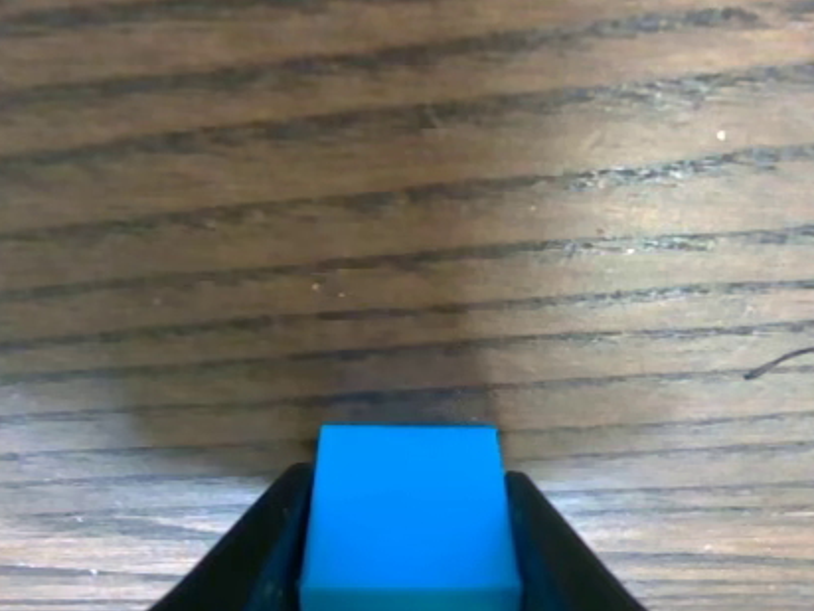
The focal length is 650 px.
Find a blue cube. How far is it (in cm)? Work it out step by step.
Location: (411, 570)
Opposite edges: (307, 537), (510, 537)
Apparent span = 510 - 307 = 203 px
Real span ≈ 2.4 cm
Depth = focal length · real span / apparent span = 650 · 2.4 / 203 = 7.7 cm
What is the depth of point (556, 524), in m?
0.07
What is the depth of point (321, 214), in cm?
7.8
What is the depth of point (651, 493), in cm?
10.5
